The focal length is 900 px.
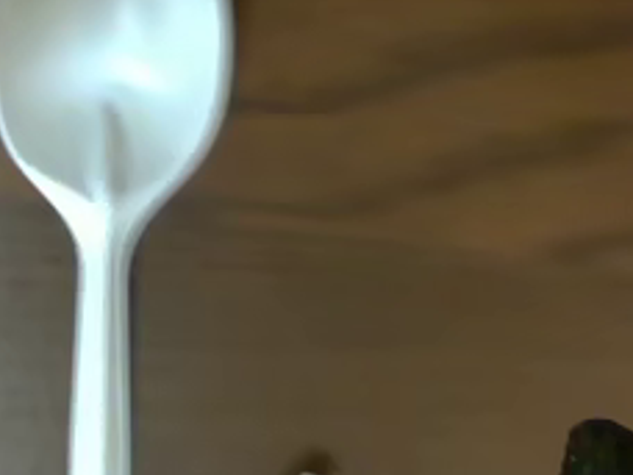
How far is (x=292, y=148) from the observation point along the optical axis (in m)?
0.164

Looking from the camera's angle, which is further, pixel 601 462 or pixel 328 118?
pixel 328 118

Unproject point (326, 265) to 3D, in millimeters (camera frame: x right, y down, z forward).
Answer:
(1, 5, 178)

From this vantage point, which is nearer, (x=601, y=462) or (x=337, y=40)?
(x=601, y=462)

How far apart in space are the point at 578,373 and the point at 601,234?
33 millimetres

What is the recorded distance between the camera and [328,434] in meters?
0.197

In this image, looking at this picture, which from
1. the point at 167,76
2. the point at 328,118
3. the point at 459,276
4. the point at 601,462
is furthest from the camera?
the point at 459,276

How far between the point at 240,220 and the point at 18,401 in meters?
0.057

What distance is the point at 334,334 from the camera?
18.6 cm

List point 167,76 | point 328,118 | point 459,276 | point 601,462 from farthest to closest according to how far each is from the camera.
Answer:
point 459,276
point 328,118
point 167,76
point 601,462

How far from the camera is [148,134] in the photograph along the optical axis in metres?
0.146

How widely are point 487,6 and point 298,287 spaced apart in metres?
0.062

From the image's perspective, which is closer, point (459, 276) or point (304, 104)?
point (304, 104)

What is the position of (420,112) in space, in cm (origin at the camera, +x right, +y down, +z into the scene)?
(1.8, -2.3, 16.8)

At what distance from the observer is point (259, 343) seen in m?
0.182

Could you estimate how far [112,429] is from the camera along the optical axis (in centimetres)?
18.1

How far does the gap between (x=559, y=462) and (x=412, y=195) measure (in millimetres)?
79

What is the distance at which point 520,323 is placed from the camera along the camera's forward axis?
7.75 inches

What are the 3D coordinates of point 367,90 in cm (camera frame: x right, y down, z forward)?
(0.8, -2.6, 16.3)

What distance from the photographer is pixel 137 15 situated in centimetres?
13.5

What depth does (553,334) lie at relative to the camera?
200 millimetres

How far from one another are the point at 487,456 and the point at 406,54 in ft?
0.315

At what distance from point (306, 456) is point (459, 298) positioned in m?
0.047
